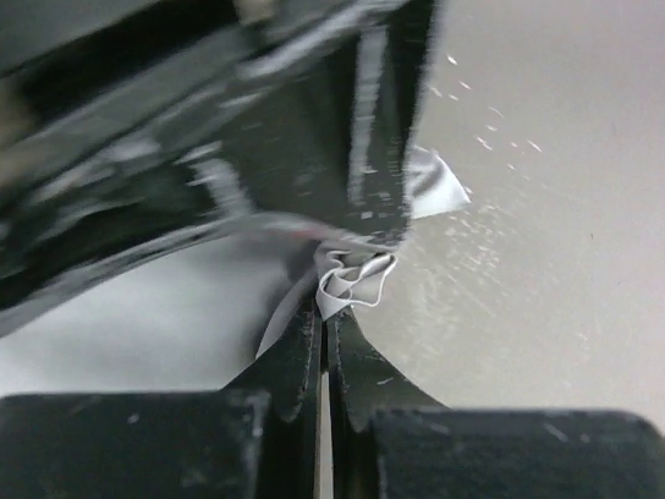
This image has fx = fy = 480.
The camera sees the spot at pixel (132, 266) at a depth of 6.7 cm.
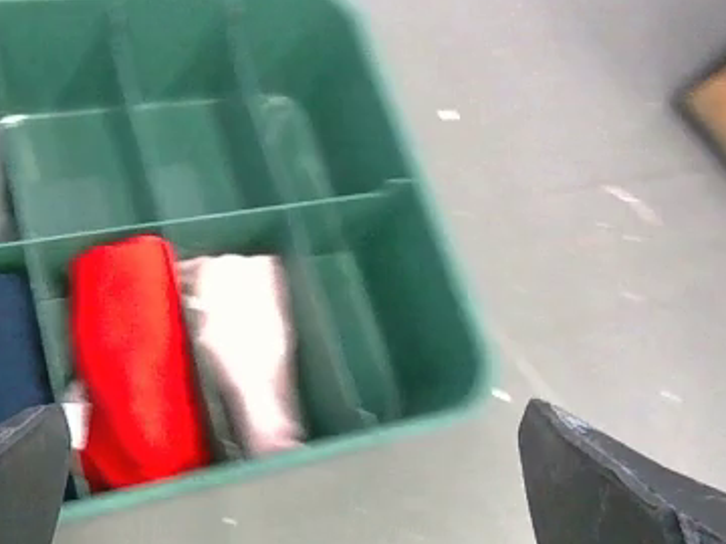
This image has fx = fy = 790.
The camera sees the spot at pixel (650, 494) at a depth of 9.9 cm.
